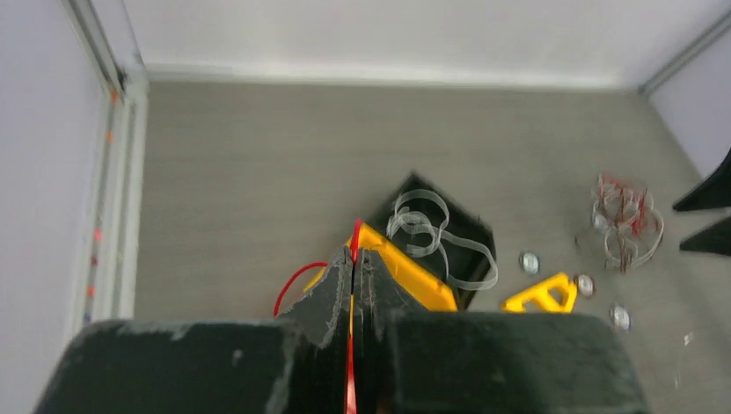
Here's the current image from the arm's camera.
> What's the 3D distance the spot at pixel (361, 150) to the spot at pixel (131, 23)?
about 40.3 centimeters
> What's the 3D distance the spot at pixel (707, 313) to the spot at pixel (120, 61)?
about 108.3 centimeters
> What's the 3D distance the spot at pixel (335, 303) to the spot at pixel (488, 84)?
about 82.3 centimeters
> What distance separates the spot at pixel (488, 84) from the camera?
about 81.1 centimeters
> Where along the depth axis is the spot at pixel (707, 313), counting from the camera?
about 65.2 centimeters
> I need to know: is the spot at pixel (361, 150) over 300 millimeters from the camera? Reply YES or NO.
YES
